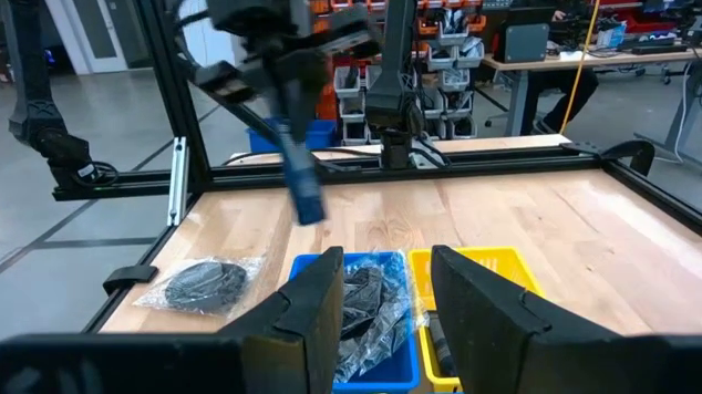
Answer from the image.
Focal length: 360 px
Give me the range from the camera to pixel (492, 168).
0.64 meters
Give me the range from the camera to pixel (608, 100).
3.70 meters
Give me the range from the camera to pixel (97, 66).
5.02 meters
